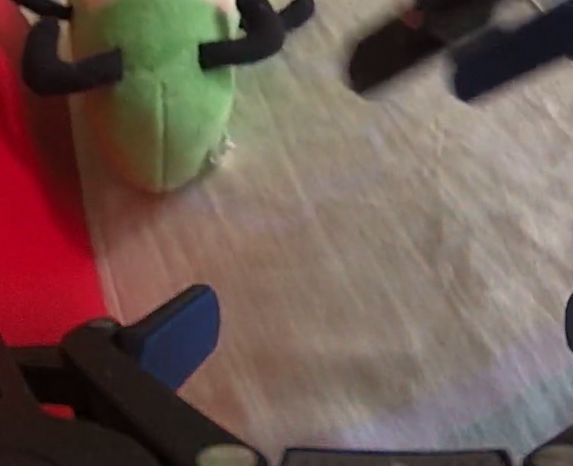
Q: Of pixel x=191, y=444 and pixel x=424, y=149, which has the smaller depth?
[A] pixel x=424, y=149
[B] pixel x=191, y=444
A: [B] pixel x=191, y=444
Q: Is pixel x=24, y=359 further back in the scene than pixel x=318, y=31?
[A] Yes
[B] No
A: [B] No
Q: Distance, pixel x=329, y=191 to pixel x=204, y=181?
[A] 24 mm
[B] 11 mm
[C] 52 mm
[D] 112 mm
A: [C] 52 mm
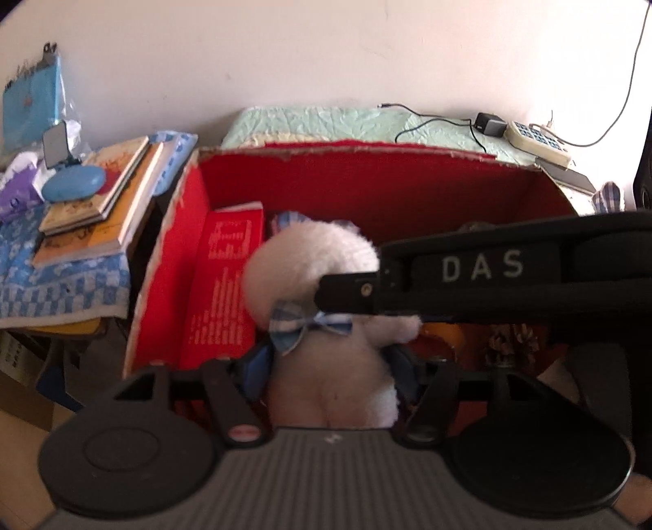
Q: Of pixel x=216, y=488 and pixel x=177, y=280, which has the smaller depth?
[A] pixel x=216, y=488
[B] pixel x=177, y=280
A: [A] pixel x=216, y=488
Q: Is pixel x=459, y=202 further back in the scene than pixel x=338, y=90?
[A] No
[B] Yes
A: [A] No
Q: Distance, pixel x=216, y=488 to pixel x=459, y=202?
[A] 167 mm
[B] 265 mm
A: [B] 265 mm
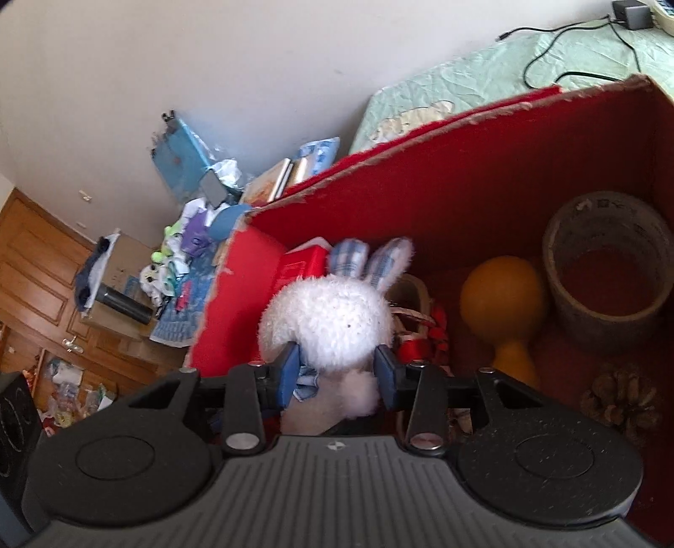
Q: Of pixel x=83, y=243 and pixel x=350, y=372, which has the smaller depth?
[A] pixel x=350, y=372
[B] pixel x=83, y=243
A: [A] pixel x=350, y=372
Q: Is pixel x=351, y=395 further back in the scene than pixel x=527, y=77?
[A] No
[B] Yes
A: [A] No
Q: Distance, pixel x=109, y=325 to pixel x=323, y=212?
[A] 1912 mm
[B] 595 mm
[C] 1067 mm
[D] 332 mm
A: [C] 1067 mm
